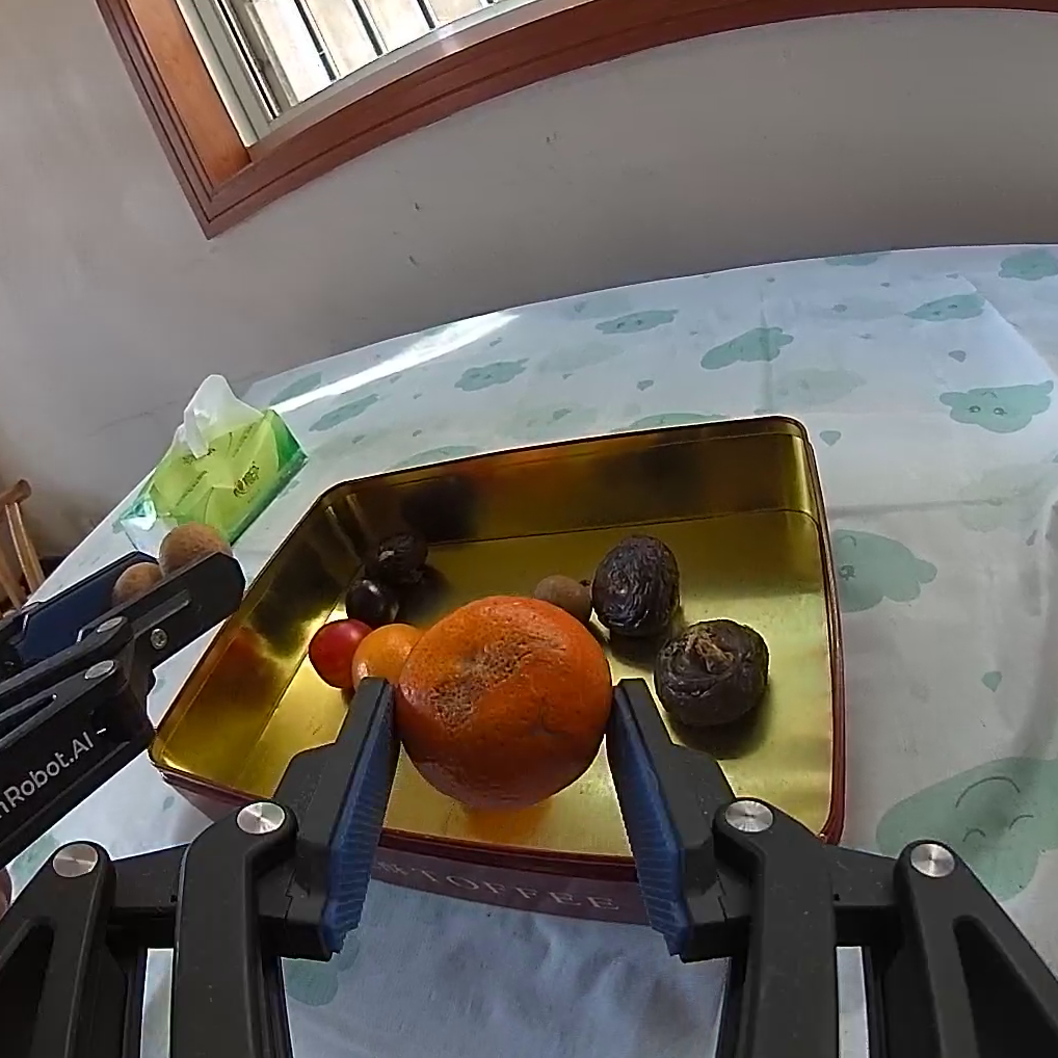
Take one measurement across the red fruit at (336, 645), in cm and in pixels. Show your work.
Real span: about 2.8 cm
Edges: (325, 680), (346, 619)
Apparent span = sqrt((346 - 325)^2 + (680 - 619)^2) = 65 px
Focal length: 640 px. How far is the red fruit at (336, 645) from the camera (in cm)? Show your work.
Depth = focal length * real span / apparent span = 640 * 2.8 / 65 = 27.6 cm
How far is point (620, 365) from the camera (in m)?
0.435
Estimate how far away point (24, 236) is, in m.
1.011
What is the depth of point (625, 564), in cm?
23.2
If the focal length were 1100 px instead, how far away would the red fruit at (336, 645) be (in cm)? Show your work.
Depth = focal length * real span / apparent span = 1100 * 2.8 / 65 = 47.4 cm
